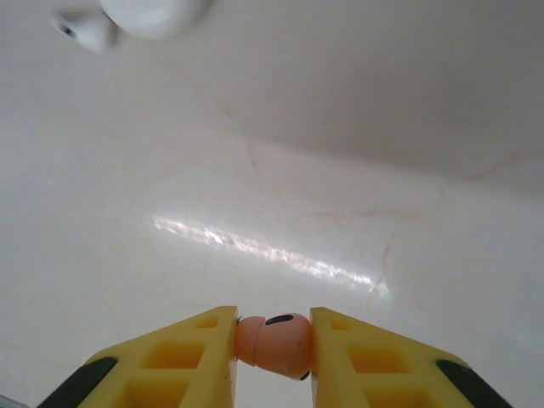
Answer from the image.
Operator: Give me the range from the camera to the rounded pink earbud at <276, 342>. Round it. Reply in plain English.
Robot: The z-distance from the camera to the rounded pink earbud at <276, 342> is 8 cm.
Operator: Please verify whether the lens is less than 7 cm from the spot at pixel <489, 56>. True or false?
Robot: false
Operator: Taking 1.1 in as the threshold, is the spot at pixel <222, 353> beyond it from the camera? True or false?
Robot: true
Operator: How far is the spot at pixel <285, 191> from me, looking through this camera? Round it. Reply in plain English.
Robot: The camera is separated from the spot at pixel <285, 191> by 16 cm.
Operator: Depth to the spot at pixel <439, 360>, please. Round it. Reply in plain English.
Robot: The z-distance from the camera to the spot at pixel <439, 360> is 6 cm.
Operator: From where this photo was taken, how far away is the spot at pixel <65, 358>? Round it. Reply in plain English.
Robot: The estimated depth of the spot at pixel <65, 358> from the camera is 23 cm.
